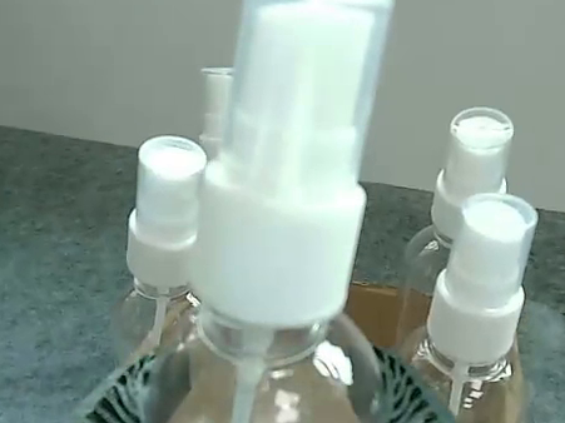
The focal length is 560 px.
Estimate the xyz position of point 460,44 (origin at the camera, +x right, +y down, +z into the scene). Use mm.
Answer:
(108, -101, 349)

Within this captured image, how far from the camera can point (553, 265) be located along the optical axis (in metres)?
0.336

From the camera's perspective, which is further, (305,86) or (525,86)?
(525,86)

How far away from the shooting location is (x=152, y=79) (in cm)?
43.4

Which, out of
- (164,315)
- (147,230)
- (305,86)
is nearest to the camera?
(305,86)

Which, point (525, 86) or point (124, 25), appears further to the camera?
point (124, 25)

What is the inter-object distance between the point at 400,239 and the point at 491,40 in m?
0.130

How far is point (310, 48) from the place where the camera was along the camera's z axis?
0.068 m

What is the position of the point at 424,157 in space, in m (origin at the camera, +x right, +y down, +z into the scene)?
(0.099, -0.038, 0.395)

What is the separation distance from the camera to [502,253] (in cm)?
13.0

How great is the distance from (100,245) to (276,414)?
11.51 inches

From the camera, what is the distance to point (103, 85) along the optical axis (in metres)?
0.451

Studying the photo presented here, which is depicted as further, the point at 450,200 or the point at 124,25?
the point at 124,25

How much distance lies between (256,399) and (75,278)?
0.885 feet

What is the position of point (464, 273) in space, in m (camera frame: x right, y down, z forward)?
(0.045, 0.015, 0.138)

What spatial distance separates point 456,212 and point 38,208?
0.312 meters

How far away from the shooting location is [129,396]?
9.6 centimetres

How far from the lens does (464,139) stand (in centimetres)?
16.5

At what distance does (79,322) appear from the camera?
0.994 ft

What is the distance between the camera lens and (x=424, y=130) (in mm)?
385

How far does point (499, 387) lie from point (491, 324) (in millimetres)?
28

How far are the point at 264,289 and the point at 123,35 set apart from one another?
38.5 centimetres

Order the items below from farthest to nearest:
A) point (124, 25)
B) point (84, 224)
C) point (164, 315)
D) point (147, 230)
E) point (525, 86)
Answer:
point (124, 25), point (84, 224), point (525, 86), point (164, 315), point (147, 230)
